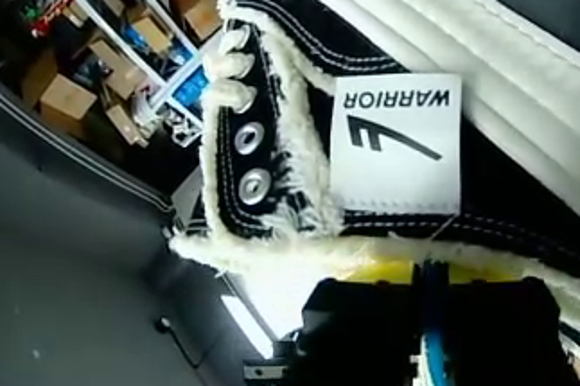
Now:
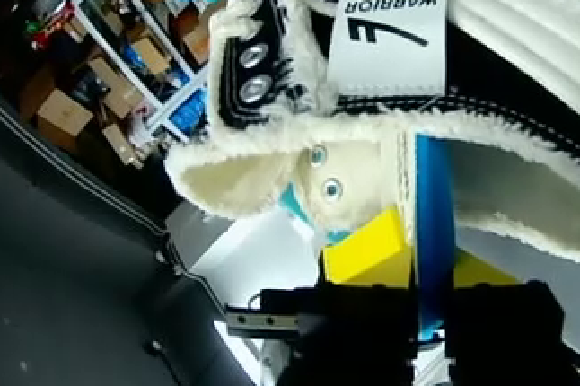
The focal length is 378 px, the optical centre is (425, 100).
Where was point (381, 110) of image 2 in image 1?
[392, 236]
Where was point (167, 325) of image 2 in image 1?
[176, 301]
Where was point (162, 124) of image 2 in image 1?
[166, 102]
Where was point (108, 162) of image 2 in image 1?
[113, 142]
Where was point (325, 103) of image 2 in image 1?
[331, 222]
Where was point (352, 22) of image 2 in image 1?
[353, 121]
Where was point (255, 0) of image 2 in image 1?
[247, 56]
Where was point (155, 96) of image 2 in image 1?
[158, 73]
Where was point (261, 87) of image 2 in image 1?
[260, 185]
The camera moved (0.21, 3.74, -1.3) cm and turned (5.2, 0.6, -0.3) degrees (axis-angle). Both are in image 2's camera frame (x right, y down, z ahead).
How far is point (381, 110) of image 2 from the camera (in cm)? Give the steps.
Same point in image 1: (392, 236)
Lens distortion: too large to triangulate
Depth by eye ≈ 9.7 cm
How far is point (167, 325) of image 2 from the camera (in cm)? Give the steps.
Same point in image 1: (176, 301)
Lens distortion: too large to triangulate
Depth by eye ≈ 287.4 cm
